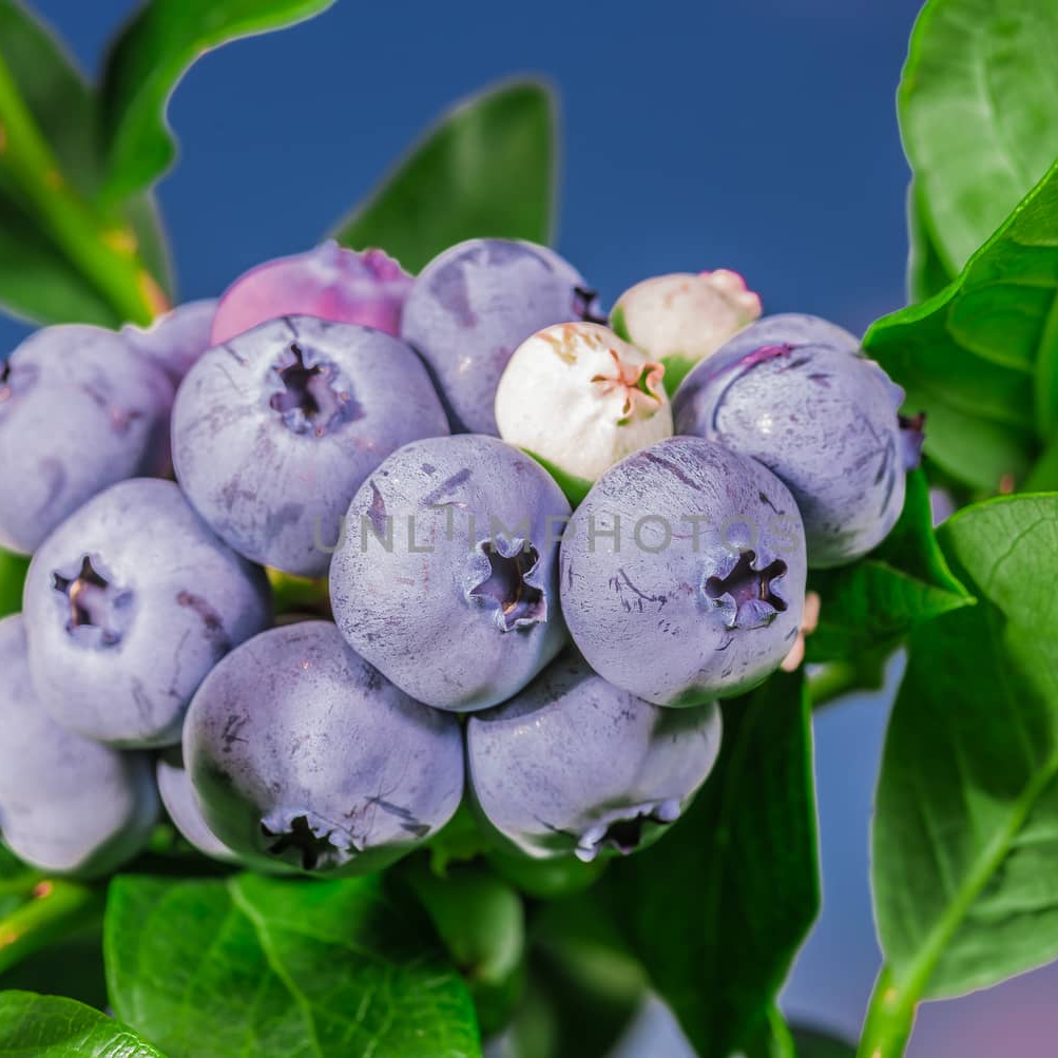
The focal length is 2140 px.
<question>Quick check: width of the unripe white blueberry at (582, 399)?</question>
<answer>1.0 cm</answer>
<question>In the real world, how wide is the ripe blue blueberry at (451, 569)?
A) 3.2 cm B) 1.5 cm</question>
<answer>B)</answer>
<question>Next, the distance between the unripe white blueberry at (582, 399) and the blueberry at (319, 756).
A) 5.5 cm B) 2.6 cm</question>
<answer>B)</answer>
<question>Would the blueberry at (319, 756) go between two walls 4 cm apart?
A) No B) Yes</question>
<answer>B)</answer>
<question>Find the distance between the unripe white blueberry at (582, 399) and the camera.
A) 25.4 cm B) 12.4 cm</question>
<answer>B)</answer>
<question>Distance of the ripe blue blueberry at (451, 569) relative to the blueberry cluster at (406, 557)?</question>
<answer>0.3 cm</answer>
